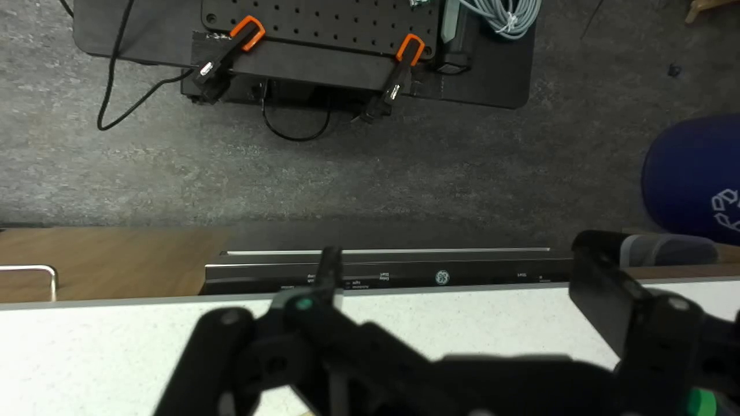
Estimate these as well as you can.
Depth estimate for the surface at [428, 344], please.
About 54 cm.
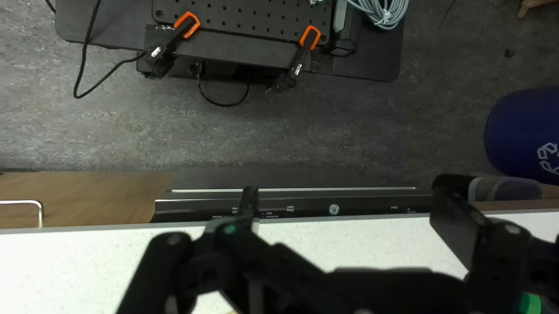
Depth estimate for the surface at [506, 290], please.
About 8 cm.
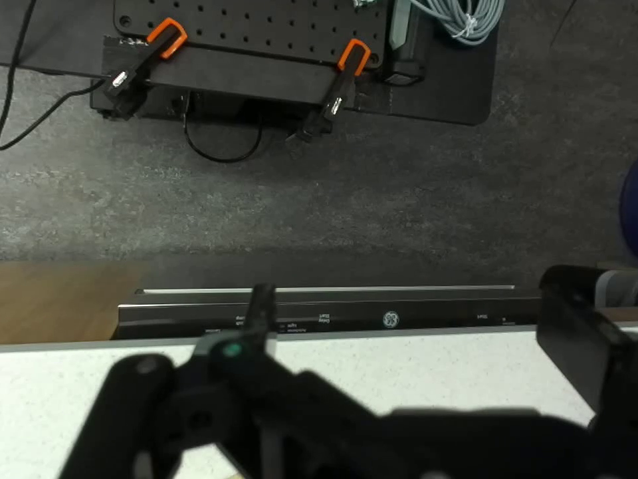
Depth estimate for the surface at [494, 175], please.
About 160 cm.
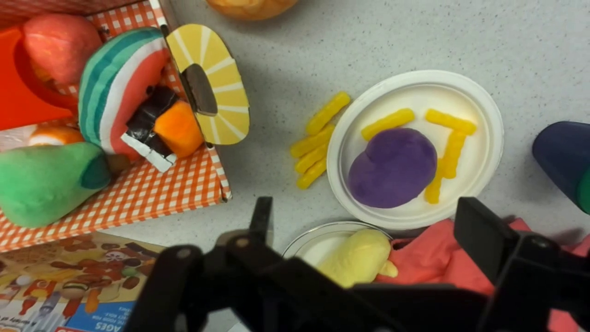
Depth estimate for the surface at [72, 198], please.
About 27 cm.
